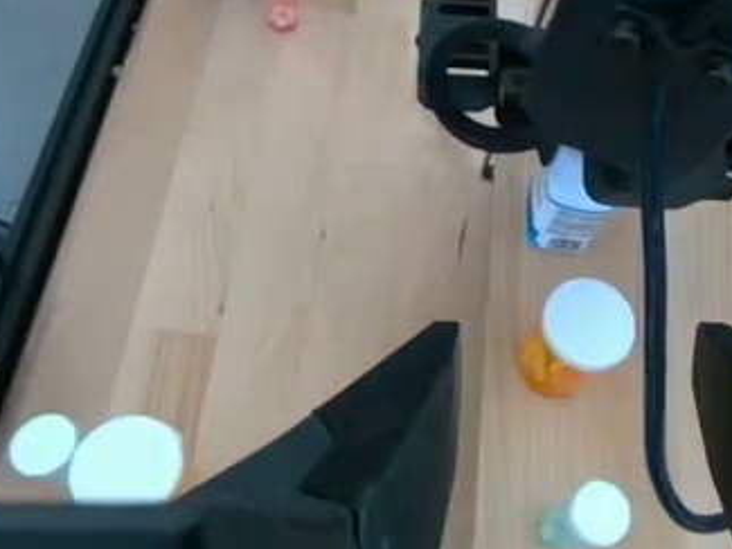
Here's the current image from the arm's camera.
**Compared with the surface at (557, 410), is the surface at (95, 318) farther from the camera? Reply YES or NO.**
YES

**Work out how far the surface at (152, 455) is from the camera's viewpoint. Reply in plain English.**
Somewhere near 13.8 inches.

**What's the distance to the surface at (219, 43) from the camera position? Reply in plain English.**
21.1 inches from the camera.

